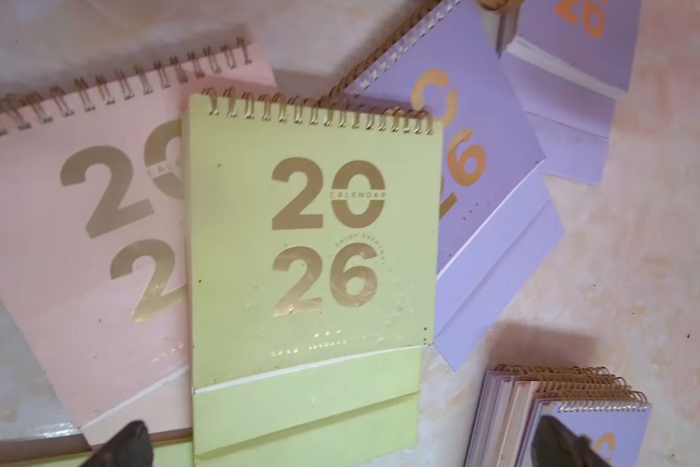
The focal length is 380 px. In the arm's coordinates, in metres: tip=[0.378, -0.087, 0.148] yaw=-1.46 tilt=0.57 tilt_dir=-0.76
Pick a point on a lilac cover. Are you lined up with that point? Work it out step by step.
Lilac cover: at (601, 56)
Going straight down, the gripper lands at: (242, 304)
Gap right in the picture ≈ 0.303 m
Gap up in the picture ≈ 0.154 m
Picture right, in the arm's axes = (cos(yaw), sin(yaw)) = (cos(-1.46), sin(-1.46)) = (0.111, -0.994)
Picture up, in the arm's axes = (-sin(yaw), cos(yaw)) = (0.994, 0.111)
Move = gap right × picture right + gap up × picture up = 0.303 × (0.111, -0.994) + 0.154 × (0.994, 0.111) = (0.187, -0.284) m
New position = tip + move = (0.378, -0.087) + (0.187, -0.284) = (0.565, -0.371) m
Distance to move = √(0.187² + (-0.284)²) = 0.340 m
Lined up (within 0.02 m)? 0.340 ≥ 0.02, so no
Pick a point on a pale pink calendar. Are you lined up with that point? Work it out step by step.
Pale pink calendar: at (57, 168)
Going straight down, the gripper lands at: (242, 304)
Gap right in the picture ≈ -0.076 m
Gap up in the picture ≈ 0.065 m
Picture right, in the arm's axes = (cos(yaw), sin(yaw)) = (cos(-1.46), sin(-1.46)) = (0.111, -0.994)
Picture up, in the arm's axes = (-sin(yaw), cos(yaw)) = (0.994, 0.111)
Move = gap right × picture right + gap up × picture up = -0.076 × (0.111, -0.994) + 0.065 × (0.994, 0.111) = (0.056, 0.083) m
New position = tip + move = (0.378, -0.087) + (0.056, 0.083) = (0.434, -0.004) m
Distance to move = √(0.056² + 0.083²) = 0.100 m
Lined up (within 0.02 m)? 0.100 ≥ 0.02, so no
